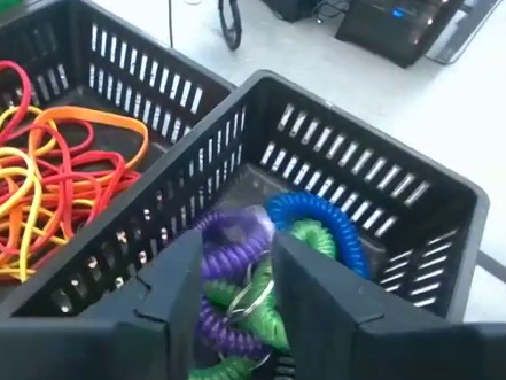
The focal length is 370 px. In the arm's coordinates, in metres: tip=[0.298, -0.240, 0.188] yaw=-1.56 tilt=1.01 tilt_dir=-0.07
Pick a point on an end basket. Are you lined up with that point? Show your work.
End basket: pixel (441, 220)
Where the gripper would land, going straight down: (227, 280)
Error right in the picture ≈ 0.094 m
Error up in the picture ≈ 0.032 m
Picture right, in the arm's axes = (cos(yaw), sin(yaw)) = (cos(-1.56), sin(-1.56)) = (0.011, -1.000)
Picture up, in the arm's axes = (-sin(yaw), cos(yaw)) = (1.000, 0.011)
Move = error right × picture right + error up × picture up = 0.094 × (0.011, -1.000) + 0.032 × (1.000, 0.011) = (0.033, -0.094) m
New position = tip + move = (0.298, -0.240) + (0.033, -0.094) = (0.331, -0.334) m
Distance to move = √(0.033² + (-0.094)²) = 0.100 m
Lined up (within 0.02 m)? 0.100 ≥ 0.02, so no
